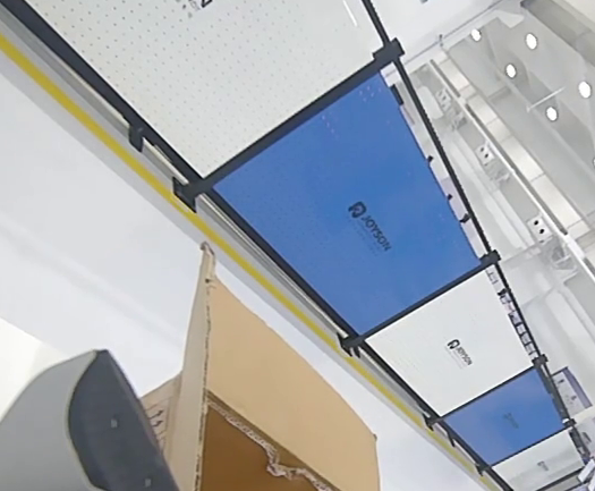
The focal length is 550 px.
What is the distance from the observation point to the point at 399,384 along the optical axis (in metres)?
3.86

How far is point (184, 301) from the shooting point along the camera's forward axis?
6.973ft

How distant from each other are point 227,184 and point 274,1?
30.98 inches

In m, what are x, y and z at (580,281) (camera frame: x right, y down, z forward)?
(4.562, 0.513, 8.292)

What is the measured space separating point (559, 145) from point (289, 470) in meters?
10.87

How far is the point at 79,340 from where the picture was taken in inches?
59.74

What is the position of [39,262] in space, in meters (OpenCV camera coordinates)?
(-0.684, 0.053, 1.574)

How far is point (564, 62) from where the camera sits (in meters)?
10.12

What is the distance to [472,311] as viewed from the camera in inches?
137.17

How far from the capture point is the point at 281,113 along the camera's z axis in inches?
99.04

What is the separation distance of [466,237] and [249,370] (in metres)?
2.82

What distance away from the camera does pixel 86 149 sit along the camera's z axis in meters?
2.18

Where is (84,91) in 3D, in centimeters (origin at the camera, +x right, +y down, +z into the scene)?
(-83.1, -58.9, 244.9)

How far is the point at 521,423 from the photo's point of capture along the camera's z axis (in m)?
4.53

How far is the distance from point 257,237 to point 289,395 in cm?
238.7

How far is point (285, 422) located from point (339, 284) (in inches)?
106.61

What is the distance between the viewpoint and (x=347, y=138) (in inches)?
103.74
